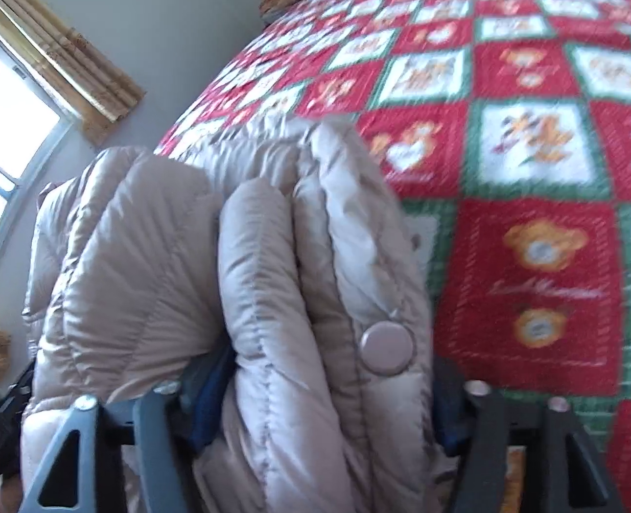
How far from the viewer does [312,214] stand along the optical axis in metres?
0.10

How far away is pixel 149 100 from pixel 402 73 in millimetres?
1427

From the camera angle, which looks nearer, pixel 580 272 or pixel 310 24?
pixel 580 272

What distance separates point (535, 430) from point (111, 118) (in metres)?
1.51

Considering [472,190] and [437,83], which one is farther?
[437,83]

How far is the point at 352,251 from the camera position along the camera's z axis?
3.56 inches

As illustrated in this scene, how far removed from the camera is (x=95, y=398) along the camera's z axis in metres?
0.07

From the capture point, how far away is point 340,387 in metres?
0.08

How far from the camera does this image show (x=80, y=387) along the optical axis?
0.08m

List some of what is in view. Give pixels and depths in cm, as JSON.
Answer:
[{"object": "round snap button", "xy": [387, 343], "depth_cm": 7.8}]

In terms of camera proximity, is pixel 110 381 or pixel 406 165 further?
pixel 406 165

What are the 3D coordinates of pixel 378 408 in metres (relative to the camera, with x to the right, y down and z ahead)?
(0.017, 0.041, 0.073)

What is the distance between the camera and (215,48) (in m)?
1.35

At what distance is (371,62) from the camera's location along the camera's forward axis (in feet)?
0.96

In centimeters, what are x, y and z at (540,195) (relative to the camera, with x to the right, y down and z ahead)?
(11.0, -3.0, 11.6)

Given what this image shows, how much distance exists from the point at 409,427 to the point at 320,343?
36 mm

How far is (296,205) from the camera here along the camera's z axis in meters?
0.11

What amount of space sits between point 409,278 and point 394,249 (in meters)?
0.01
